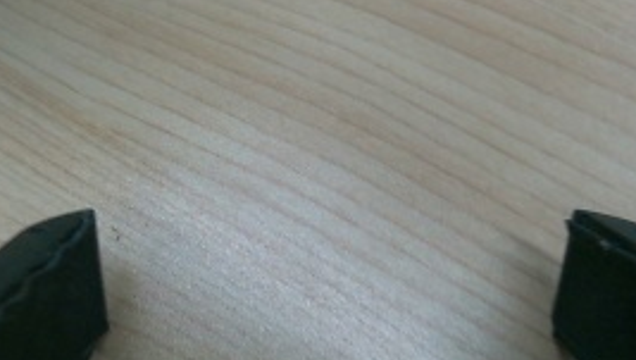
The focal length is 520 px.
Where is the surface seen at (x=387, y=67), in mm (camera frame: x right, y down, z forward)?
(16, -26, 124)

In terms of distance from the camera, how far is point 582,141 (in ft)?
0.389

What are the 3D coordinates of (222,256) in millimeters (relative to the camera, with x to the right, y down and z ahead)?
(-19, 16, 104)

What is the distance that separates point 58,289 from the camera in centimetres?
7.0

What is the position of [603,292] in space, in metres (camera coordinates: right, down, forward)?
(0.043, 0.017, 0.079)

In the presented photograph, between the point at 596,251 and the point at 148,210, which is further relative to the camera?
the point at 148,210

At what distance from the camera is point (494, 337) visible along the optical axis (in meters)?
0.101

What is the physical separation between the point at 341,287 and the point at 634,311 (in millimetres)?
49

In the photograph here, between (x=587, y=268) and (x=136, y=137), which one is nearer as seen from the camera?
(x=587, y=268)

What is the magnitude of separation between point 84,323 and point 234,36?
7.6 centimetres

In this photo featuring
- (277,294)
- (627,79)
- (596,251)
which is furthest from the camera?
(627,79)

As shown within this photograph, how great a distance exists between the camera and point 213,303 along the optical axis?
0.100m

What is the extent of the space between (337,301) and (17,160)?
0.247ft

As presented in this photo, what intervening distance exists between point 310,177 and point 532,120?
52 mm

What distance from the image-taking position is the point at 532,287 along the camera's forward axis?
0.105 metres

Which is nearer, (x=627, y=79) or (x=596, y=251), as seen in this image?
(x=596, y=251)

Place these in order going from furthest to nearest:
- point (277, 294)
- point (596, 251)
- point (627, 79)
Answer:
point (627, 79), point (277, 294), point (596, 251)

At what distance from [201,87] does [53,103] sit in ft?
0.111

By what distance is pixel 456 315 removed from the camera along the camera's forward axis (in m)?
0.102

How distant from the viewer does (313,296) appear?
102 mm

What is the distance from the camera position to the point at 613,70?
0.126 m

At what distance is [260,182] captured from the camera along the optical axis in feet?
0.362

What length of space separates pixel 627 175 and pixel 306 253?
0.236 ft
